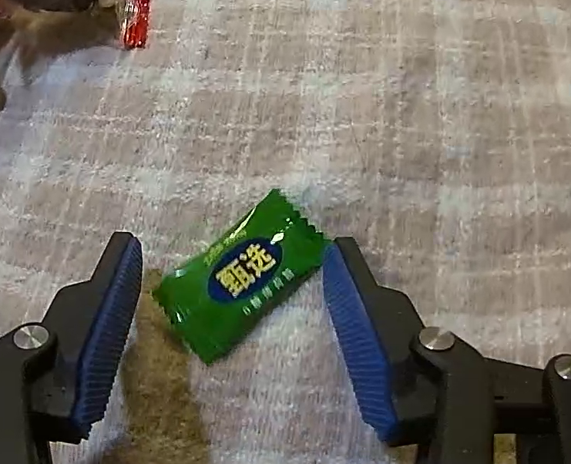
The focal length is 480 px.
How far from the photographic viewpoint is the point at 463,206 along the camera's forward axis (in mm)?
133

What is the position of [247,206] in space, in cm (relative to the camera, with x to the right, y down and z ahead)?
(-1.1, -0.7, 13.7)

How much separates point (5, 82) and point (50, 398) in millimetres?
144

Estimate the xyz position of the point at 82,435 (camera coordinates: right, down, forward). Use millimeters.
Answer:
(-31, 35, 67)

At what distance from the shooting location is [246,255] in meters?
0.123

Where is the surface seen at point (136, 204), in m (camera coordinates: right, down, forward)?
(-0.045, -0.008, 0.139)

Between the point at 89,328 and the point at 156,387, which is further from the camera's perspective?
the point at 156,387

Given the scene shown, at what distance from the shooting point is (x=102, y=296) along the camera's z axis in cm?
8.9

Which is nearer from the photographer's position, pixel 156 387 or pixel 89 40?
pixel 156 387

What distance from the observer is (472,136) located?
0.461ft

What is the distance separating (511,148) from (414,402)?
0.316 feet

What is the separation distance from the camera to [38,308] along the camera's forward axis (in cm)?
12.8

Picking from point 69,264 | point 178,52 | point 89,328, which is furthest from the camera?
point 178,52

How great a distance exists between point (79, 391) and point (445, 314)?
93 millimetres

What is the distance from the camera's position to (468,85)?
14.6 centimetres

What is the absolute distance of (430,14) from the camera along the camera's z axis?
0.156 metres

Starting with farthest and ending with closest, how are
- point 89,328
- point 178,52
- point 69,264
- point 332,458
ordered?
1. point 178,52
2. point 69,264
3. point 332,458
4. point 89,328

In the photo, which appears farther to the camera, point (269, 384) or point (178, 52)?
point (178, 52)

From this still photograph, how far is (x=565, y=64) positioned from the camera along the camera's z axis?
0.482 ft

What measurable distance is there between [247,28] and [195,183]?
0.205 ft

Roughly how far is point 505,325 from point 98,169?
13.2 centimetres

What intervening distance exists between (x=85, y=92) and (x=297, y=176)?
0.270ft

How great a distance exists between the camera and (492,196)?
13.4 cm
